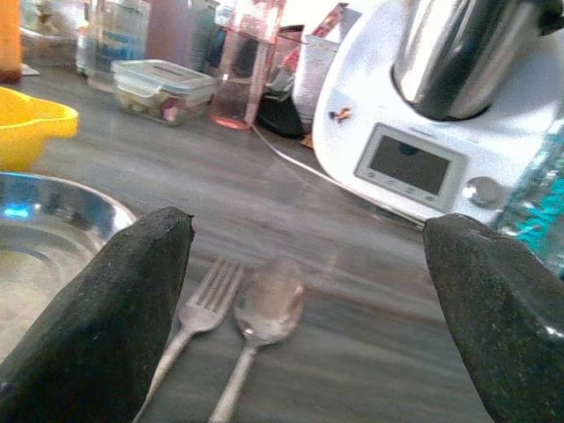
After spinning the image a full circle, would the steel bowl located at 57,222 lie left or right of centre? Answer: Left.
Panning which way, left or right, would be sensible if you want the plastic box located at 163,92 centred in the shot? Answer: Left.
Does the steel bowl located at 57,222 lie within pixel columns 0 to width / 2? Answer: Yes.
